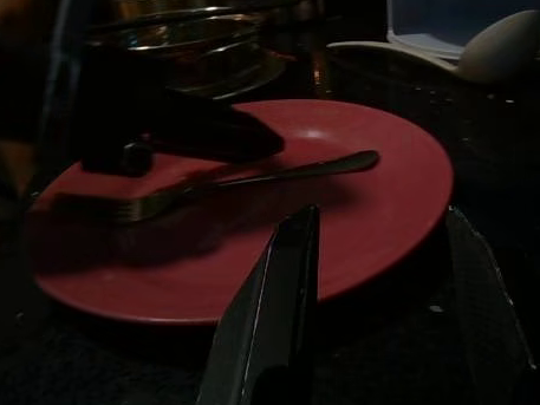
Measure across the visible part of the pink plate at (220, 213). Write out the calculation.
Actual size: about 20.4 cm
Edges: (30, 254), (450, 166)
Size in the image = sqrt((450 - 30)^2 + (254 - 166)^2) = 429 px
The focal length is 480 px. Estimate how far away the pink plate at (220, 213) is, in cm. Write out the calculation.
Depth = focal length * actual size / size in the image = 480 * 20.4 / 429 = 22.8 cm
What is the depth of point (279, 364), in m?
0.066
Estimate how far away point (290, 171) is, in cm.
29.2
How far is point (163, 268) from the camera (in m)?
0.219
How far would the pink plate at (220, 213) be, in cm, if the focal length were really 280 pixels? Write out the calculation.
Depth = focal length * actual size / size in the image = 280 * 20.4 / 429 = 13.3 cm
